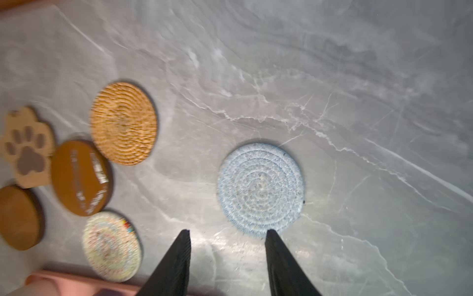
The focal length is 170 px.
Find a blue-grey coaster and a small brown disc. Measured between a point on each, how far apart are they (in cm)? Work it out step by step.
Blue-grey coaster: at (260, 184), depth ≈ 19.8 cm
Small brown disc: at (81, 175), depth ≈ 24.6 cm
Difference in the image plane ≈ 25.7 cm
Depth difference = 24.6 - 19.8 = 4.8 cm
Total distance = sqrt(difference in the image plane^2 + depth difference^2) = sqrt(25.7^2 + 4.8^2) = 26.1 cm
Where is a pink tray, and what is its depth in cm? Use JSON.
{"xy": [73, 285], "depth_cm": 28.4}
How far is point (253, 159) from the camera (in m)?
0.197
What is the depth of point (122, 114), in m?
0.229
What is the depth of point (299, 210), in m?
0.190
